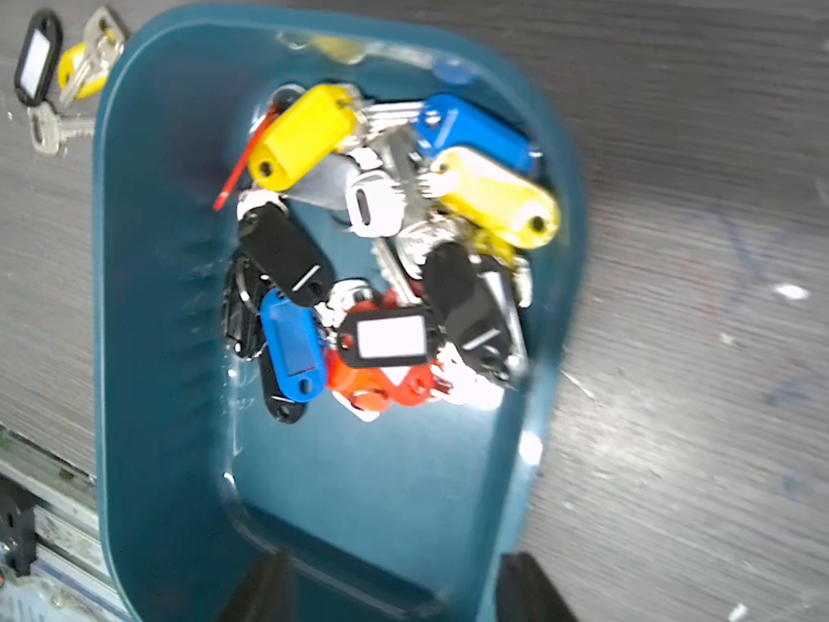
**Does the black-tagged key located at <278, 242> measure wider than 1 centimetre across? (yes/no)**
yes

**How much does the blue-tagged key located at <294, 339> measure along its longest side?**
4.3 centimetres

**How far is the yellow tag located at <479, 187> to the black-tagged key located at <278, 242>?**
8.9 centimetres

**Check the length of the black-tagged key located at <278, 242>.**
4.7 centimetres

